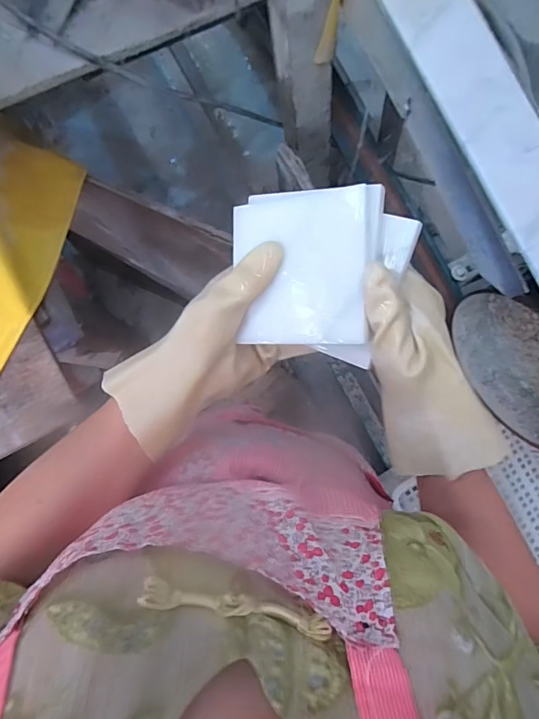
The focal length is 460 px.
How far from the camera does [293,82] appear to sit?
0.650 metres

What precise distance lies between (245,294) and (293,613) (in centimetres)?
19.9

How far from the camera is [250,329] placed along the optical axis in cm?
33.6

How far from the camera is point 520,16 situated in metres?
1.505

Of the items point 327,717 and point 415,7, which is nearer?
point 327,717

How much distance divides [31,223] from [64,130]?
0.926 meters

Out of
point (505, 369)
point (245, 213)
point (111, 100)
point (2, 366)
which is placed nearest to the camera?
point (245, 213)

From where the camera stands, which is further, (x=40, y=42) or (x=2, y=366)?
(x=40, y=42)

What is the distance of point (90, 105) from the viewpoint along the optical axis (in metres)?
1.281

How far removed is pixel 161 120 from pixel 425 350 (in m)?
1.242

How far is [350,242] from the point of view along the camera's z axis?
299 mm

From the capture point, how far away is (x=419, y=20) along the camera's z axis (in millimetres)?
534

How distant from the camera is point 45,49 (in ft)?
1.805

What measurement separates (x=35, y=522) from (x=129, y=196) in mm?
501

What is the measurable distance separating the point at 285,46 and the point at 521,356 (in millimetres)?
588

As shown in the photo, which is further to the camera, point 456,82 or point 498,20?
point 498,20

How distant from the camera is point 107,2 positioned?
567 mm

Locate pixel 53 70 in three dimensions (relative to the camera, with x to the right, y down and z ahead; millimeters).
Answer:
(-260, -347, 554)

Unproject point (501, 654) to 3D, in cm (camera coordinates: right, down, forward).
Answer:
(10.2, 13.0, 20.3)

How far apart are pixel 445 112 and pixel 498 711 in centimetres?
56.3

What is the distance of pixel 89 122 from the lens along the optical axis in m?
1.286

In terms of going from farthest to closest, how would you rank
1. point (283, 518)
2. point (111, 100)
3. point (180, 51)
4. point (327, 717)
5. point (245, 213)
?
point (111, 100), point (180, 51), point (245, 213), point (283, 518), point (327, 717)

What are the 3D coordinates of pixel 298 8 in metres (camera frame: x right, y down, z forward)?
(0.035, -0.414, 0.544)
